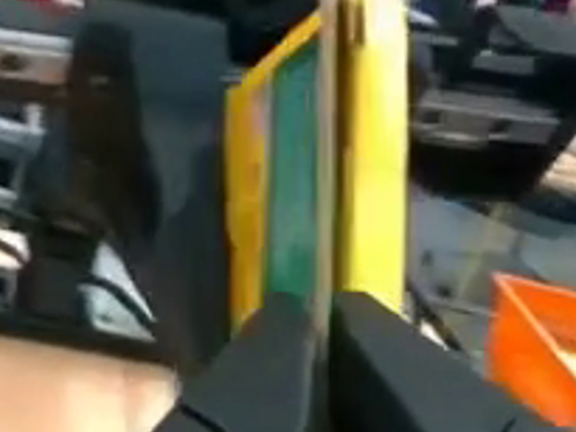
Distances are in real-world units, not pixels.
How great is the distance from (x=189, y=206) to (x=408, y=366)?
8.9 centimetres

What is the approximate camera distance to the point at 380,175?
4.65 inches

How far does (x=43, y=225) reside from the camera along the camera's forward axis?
2.066 ft

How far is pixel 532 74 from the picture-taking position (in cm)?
22.4

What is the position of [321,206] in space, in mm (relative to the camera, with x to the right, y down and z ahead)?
(4, -1, 115)

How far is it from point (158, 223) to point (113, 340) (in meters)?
0.52

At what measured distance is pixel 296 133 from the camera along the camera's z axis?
0.13 m

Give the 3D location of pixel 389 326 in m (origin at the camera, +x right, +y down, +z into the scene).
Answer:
(0.010, 0.011, 0.095)

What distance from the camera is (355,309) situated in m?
0.10

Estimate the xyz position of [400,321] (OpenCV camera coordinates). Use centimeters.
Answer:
(1.2, 1.1, 9.7)

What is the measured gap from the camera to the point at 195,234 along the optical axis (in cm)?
16.4

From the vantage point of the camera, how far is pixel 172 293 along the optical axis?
0.537ft

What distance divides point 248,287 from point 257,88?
1.27 inches

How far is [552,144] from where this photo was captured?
23.9cm

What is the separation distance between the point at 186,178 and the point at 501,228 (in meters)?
3.73

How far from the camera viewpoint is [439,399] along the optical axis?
7.7cm
